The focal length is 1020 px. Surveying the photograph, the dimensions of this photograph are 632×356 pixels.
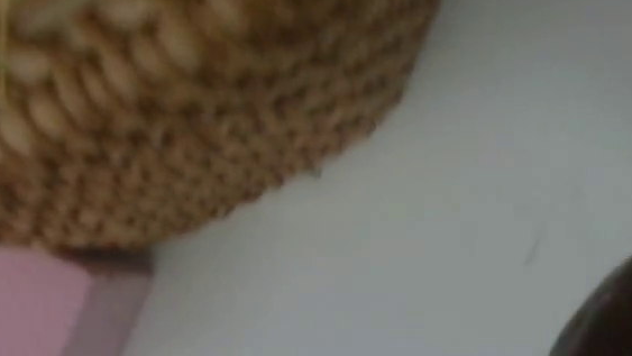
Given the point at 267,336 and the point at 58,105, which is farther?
the point at 267,336

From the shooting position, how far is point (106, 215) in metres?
0.19

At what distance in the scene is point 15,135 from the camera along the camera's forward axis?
0.14 m

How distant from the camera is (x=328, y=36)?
169 millimetres

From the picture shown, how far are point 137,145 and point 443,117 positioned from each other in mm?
107

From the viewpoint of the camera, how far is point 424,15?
225 millimetres

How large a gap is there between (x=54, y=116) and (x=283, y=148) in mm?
80

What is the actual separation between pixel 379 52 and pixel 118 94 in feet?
0.26

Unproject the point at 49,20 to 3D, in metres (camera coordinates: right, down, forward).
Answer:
(-0.033, -0.019, 0.133)

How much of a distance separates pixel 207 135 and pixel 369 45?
42mm

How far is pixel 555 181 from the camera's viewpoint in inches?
9.47

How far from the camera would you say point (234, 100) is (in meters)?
0.16

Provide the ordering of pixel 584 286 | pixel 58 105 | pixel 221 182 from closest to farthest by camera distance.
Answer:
1. pixel 58 105
2. pixel 221 182
3. pixel 584 286

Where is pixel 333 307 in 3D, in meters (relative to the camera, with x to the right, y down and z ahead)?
(0.004, 0.032, 0.249)

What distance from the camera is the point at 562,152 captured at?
0.24 meters

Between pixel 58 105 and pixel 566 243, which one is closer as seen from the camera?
pixel 58 105

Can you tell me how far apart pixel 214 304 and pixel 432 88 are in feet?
0.25

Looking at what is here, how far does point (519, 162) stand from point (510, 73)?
22 millimetres

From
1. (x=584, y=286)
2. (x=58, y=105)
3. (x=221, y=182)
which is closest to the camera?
(x=58, y=105)

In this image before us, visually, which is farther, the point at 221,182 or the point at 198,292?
the point at 198,292

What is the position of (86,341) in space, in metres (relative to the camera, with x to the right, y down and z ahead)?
(-0.052, 0.038, 0.238)

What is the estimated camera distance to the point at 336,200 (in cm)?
25.1

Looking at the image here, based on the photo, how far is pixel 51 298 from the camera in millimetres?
228
